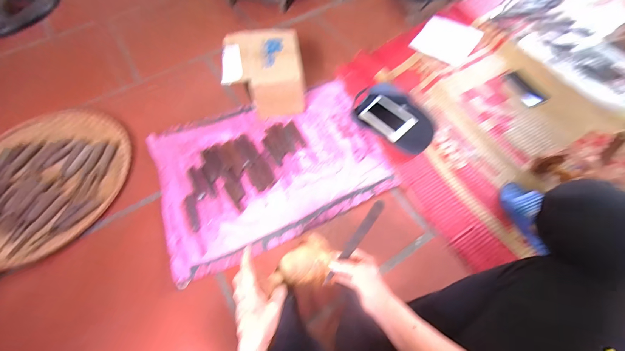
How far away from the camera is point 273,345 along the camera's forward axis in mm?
522

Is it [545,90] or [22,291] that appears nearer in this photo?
[22,291]

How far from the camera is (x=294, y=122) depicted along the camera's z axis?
876mm

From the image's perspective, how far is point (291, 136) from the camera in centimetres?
84.8

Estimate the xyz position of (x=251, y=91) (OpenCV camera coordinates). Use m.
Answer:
(-0.179, -0.249, 0.788)

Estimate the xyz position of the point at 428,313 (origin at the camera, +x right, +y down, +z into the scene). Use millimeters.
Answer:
(200, 238, 461)

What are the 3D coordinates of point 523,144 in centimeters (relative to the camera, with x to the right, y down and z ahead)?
(63.2, -9.3, 79.9)

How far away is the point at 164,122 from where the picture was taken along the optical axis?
0.941 meters

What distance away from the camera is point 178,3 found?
1270 mm

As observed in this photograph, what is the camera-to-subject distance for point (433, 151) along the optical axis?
80.3 centimetres

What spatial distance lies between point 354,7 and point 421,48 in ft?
1.204

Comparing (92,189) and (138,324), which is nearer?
(138,324)

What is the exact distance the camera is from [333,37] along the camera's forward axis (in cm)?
114.8

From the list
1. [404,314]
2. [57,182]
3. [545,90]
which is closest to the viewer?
[404,314]

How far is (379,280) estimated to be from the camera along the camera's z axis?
45.9 centimetres

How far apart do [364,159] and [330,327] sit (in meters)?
0.450

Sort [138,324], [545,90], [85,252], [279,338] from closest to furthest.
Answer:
1. [279,338]
2. [138,324]
3. [85,252]
4. [545,90]

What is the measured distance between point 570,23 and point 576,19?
0.035 metres

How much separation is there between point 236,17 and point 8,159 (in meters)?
0.983

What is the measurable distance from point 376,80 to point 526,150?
508 mm

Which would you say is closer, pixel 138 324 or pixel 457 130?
pixel 138 324

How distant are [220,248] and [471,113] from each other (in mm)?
873

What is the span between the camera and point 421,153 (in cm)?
80.0
